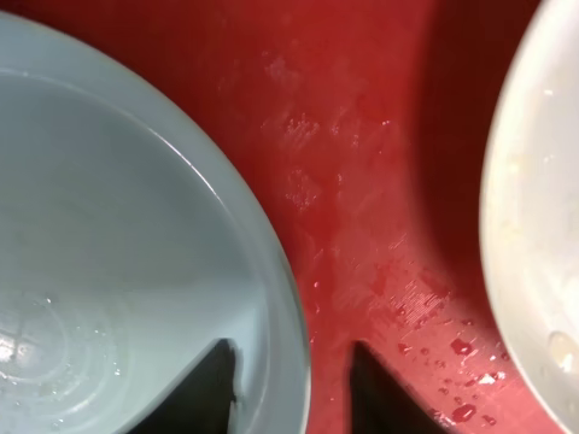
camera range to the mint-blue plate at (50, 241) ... 114 millimeters
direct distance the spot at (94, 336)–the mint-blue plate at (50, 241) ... 32 millimeters
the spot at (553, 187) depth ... 106 millimeters
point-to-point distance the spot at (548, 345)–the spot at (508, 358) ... 14 millimeters
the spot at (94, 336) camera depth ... 121 millimeters
